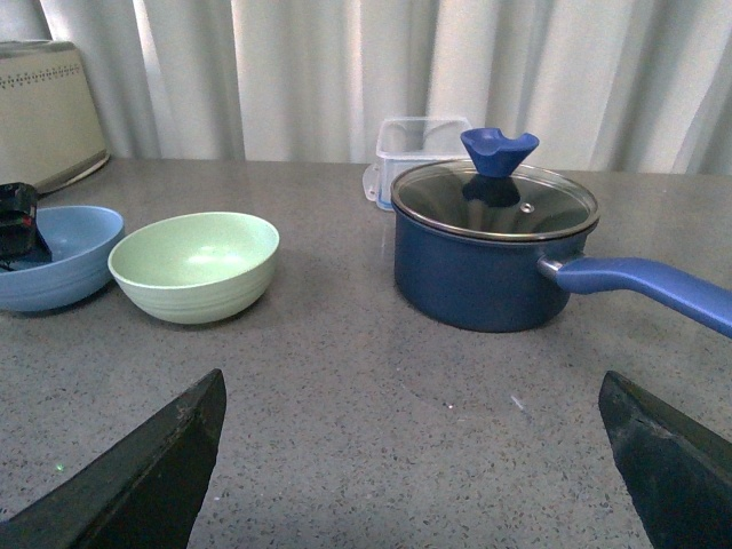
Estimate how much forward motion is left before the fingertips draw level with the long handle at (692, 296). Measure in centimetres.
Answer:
13.4 cm
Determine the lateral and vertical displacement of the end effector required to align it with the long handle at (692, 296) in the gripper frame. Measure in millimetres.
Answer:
Right: 170 mm; down: 62 mm
